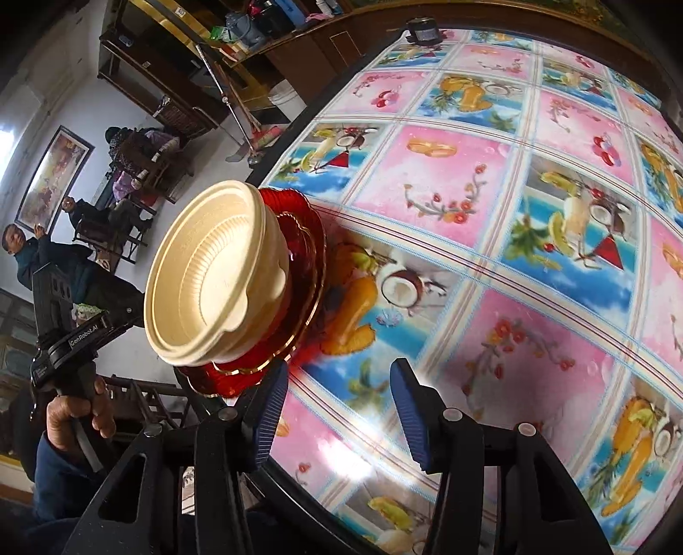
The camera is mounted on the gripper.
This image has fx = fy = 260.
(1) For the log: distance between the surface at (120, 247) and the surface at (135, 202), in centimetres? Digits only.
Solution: 83.9
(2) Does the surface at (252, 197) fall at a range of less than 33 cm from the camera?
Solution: yes
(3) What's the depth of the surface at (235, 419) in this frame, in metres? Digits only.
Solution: 0.072
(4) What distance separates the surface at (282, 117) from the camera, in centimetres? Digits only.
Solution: 181.6
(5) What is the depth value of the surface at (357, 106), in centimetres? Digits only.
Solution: 30.5
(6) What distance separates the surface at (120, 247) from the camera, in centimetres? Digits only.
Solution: 286.3
